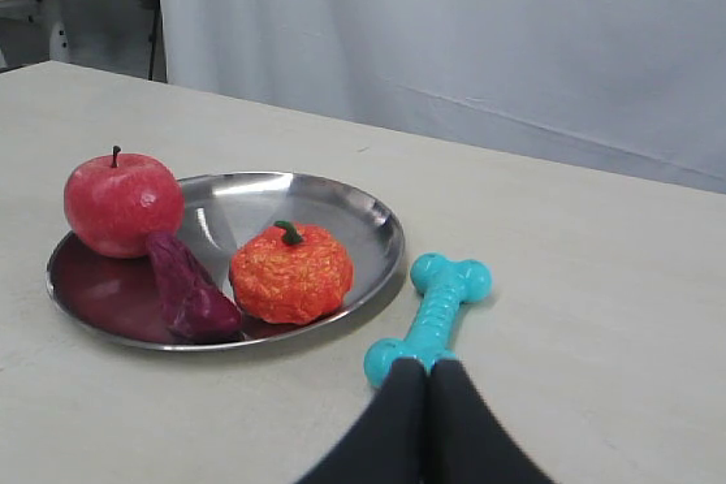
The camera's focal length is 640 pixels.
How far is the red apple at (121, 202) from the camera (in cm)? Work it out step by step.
Real span ≈ 7.8 cm
Opposite edges: (79, 236), (166, 168)
Span in the image = √((166 - 79)² + (236 - 168)²) = 110 px
Distance from the camera = focal length · real span / span in the image = 640 · 7.8 / 110 = 45.4 cm
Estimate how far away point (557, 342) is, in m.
0.430
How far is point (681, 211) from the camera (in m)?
0.602
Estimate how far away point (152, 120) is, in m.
0.783
